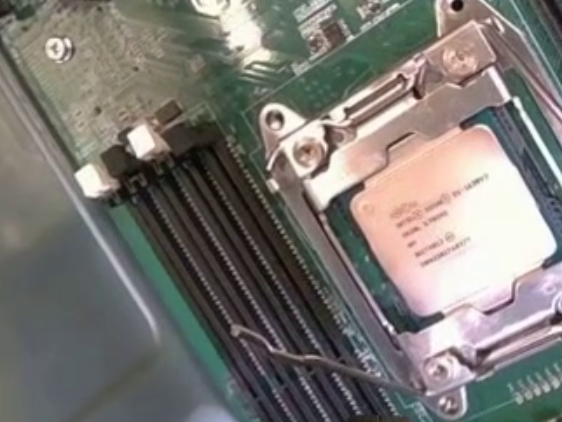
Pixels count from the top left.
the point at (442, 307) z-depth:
18.1 centimetres.
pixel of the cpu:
(442, 224)
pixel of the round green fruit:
No round green fruit visible.
